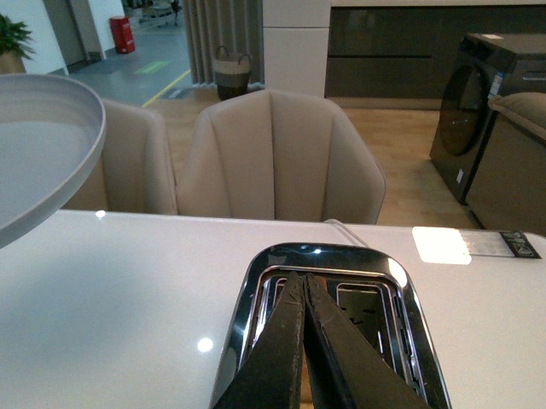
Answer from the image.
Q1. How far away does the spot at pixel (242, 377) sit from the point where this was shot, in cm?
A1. 6.2 centimeters

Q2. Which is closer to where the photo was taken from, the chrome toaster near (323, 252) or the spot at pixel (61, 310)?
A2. The chrome toaster near (323, 252)

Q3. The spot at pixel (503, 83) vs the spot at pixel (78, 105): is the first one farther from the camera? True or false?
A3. True

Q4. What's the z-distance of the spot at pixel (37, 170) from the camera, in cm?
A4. 24.8 centimeters

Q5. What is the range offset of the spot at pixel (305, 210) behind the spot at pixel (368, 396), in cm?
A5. 83.7 centimeters

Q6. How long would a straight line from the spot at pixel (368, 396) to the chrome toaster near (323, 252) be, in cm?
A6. 26.6 centimeters

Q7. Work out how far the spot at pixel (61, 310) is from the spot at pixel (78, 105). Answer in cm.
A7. 36.8 centimeters

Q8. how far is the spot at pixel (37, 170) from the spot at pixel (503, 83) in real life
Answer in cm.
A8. 199.2 centimeters

